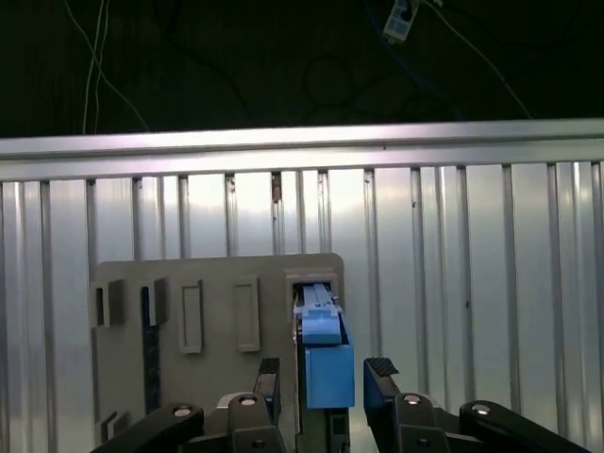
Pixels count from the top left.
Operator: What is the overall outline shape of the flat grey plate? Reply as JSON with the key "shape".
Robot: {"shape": "rectangle with rounded corners"}
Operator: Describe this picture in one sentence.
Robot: A black two-fingered gripper is positioned around a blue part at the edge of a grey slotted plate, which lies on a ridged silver metal surface with a dark area and some cables beyond it.
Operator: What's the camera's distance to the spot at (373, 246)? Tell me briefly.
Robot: Looks like 12.7 inches.
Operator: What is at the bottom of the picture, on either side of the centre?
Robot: Black robot gripper fingers
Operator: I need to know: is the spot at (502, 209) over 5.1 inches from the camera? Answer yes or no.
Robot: yes
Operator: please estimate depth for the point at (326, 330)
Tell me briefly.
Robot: Depth: 6.3 inches.
